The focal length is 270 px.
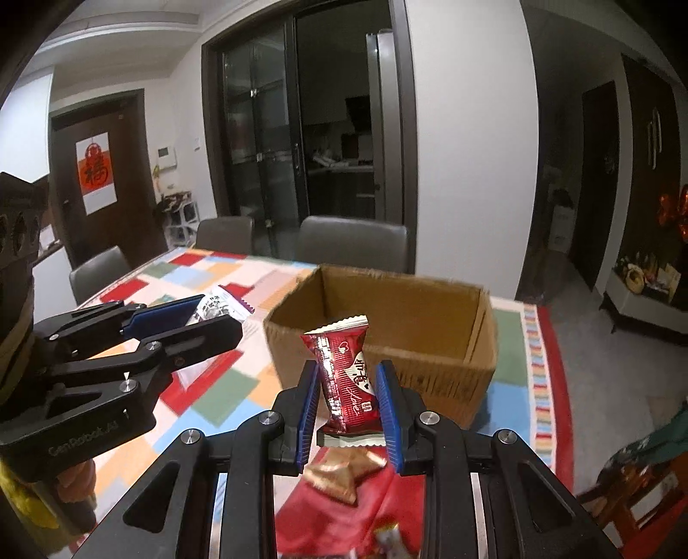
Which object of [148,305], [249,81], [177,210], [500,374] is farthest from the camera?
[177,210]

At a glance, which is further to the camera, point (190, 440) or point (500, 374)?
point (500, 374)

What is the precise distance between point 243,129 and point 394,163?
1144 mm

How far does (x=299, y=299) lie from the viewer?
0.335 m

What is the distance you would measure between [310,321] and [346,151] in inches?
152.06

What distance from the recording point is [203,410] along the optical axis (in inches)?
13.22

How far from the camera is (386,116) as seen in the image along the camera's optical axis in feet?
4.083

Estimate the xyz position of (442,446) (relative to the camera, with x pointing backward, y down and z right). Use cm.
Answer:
(-6.4, 4.3, 2.7)

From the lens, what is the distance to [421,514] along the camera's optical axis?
20.5 centimetres

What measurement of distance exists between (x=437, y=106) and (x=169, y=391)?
1.400 meters

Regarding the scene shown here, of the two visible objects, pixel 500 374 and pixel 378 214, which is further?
pixel 378 214

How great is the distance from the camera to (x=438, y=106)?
0.947 m

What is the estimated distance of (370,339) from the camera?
0.409 m

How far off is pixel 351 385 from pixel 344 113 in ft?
12.654

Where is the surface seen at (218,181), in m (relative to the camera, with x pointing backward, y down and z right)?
(-1.783, -0.908, -1.025)

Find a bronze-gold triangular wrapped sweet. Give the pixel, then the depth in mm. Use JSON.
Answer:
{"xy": [345, 471], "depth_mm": 230}

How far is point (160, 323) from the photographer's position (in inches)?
4.89

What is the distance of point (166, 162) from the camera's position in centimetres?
175.2
